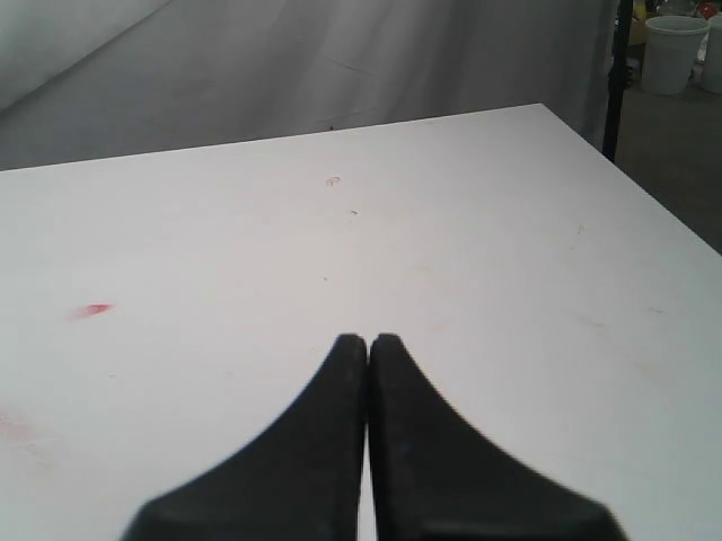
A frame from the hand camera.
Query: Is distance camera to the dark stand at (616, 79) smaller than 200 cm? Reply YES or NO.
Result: YES.
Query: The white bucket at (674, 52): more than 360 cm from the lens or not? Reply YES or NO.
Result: NO.
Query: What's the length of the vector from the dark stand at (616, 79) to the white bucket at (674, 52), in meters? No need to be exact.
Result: 1.75 m.
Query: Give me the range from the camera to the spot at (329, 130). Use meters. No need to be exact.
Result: 0.97 m.
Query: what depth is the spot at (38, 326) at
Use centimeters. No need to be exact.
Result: 41 cm.
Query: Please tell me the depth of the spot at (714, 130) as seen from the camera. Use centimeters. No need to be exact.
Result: 210 cm.
